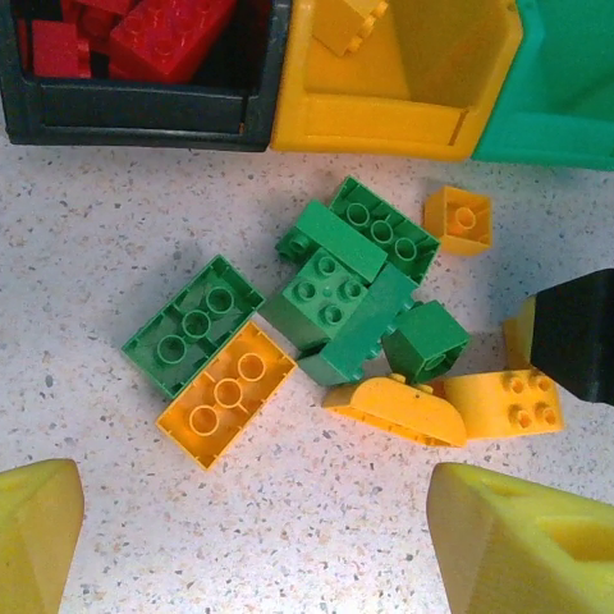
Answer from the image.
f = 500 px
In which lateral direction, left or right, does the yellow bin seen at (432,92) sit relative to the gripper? For the yellow bin, it's right.
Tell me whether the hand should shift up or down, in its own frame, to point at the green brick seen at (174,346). It's down.
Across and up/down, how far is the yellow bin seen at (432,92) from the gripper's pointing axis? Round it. Move 0.10 metres right and 0.05 metres up.
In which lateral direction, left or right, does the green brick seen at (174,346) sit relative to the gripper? For the green brick seen at (174,346), it's left.
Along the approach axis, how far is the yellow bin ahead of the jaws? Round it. Approx. 0.25 metres.
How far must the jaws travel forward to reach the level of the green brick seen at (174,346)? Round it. Roughly 0.13 metres ahead of the tips.
